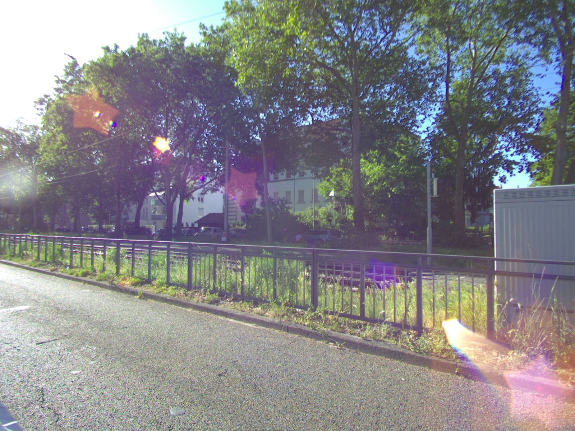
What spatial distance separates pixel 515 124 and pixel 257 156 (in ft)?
64.1

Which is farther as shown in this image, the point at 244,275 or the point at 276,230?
the point at 276,230

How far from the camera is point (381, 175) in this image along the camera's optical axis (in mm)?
38395

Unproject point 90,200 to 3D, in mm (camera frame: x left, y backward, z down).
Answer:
(31251, -55040, -2322)

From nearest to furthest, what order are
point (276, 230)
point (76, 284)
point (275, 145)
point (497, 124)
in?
1. point (76, 284)
2. point (497, 124)
3. point (276, 230)
4. point (275, 145)

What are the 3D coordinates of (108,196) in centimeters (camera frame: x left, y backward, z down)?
(2582, -5022, -269)

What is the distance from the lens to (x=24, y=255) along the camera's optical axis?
545 inches

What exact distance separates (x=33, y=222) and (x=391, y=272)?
77.5m

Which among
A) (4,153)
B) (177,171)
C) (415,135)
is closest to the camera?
(415,135)

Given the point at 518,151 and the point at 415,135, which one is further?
the point at 415,135

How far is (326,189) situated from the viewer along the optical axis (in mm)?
44374

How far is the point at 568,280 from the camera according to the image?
361 centimetres

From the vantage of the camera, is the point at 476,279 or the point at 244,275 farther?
the point at 244,275

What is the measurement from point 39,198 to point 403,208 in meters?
64.1

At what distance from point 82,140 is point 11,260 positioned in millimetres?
27352

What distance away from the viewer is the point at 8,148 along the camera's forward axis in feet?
185

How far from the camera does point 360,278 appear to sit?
11.2 m

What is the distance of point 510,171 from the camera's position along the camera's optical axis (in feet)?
79.1

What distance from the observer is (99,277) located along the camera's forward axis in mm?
8339

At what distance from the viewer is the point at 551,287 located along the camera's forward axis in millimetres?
8591

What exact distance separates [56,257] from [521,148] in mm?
24006

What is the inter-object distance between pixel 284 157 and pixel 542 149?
19592mm

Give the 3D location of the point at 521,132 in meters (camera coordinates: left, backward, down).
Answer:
(-13.28, -21.27, -4.58)
